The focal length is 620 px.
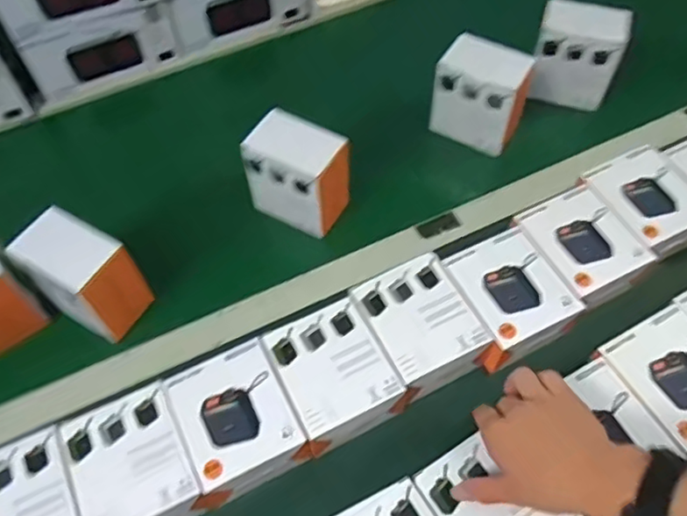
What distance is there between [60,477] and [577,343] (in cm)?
52.7

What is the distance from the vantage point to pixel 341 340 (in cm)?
58.9

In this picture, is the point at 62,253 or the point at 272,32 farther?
the point at 272,32

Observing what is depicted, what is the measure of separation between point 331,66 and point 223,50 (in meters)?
0.158

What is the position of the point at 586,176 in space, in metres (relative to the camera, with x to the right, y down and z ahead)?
(0.265, -0.088, 0.677)

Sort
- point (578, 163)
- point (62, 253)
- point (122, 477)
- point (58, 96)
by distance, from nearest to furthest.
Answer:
point (122, 477) < point (62, 253) < point (578, 163) < point (58, 96)

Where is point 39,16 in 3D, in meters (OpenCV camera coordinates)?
(-0.360, -0.286, 0.736)

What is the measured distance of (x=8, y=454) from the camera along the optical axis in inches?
21.17

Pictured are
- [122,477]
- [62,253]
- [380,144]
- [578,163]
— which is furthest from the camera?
[380,144]

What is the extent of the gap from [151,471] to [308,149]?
13.53 inches

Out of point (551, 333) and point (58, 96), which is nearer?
point (551, 333)

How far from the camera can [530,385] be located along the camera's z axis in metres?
0.514

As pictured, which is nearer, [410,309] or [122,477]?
[122,477]

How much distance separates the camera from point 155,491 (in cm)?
52.2

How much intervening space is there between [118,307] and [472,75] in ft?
1.528

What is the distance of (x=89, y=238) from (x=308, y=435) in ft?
0.928

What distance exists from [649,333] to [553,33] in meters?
0.385

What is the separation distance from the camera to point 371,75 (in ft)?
2.984

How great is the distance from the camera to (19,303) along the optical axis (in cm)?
61.1

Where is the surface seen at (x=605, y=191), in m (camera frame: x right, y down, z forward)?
(0.280, -0.071, 0.665)

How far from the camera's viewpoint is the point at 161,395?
56.5cm

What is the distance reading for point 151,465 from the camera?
0.533 m

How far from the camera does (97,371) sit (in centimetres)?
63.3
